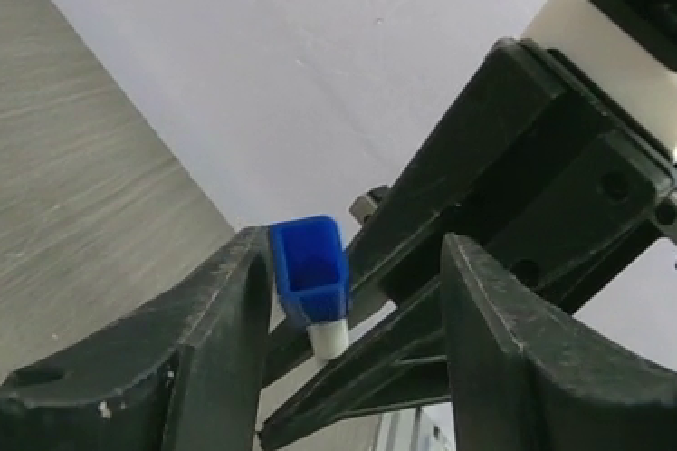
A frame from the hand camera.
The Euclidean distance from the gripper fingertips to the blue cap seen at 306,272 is 1.3 inches.
